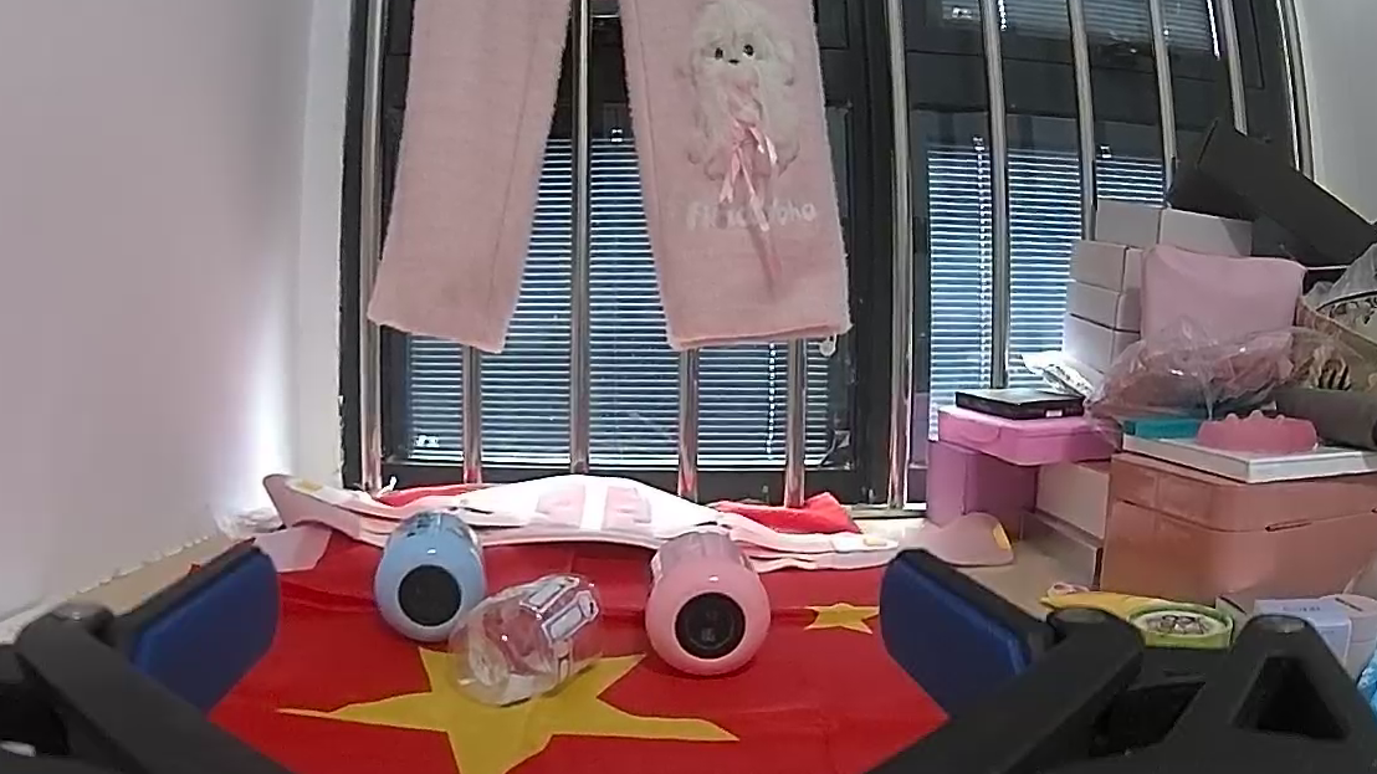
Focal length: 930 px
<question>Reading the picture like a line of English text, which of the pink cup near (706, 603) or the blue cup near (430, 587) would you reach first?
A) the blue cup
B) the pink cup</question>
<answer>A)</answer>
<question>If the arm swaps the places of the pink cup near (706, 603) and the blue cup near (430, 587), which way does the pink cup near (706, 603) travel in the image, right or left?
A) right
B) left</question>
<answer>B)</answer>
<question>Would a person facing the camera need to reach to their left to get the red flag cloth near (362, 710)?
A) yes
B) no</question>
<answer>B)</answer>
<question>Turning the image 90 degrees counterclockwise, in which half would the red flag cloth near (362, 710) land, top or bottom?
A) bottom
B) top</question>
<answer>A)</answer>
